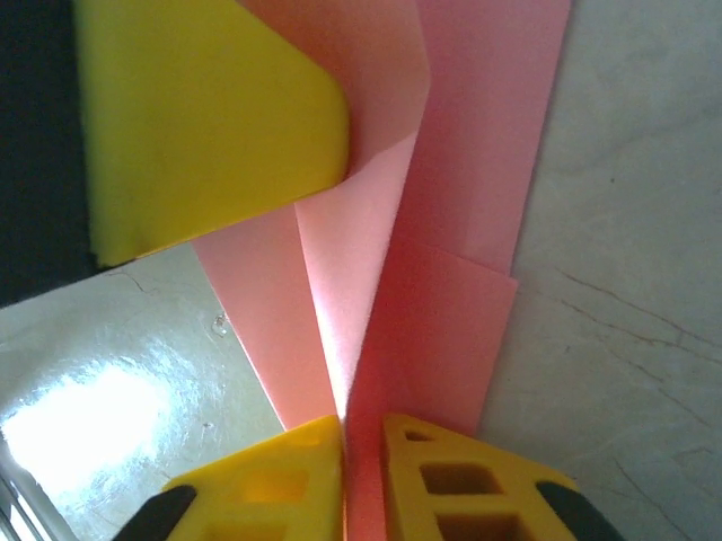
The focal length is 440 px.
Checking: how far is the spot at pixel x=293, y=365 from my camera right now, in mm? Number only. 106
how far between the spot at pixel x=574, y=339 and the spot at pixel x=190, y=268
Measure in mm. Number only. 98
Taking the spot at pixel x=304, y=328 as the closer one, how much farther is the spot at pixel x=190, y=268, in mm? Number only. 22
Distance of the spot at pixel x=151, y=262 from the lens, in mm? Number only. 135
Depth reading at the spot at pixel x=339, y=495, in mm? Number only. 69
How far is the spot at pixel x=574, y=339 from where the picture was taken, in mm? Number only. 72
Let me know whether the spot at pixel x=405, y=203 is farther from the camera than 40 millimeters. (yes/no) Yes
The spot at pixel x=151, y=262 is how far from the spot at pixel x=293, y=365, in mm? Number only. 61
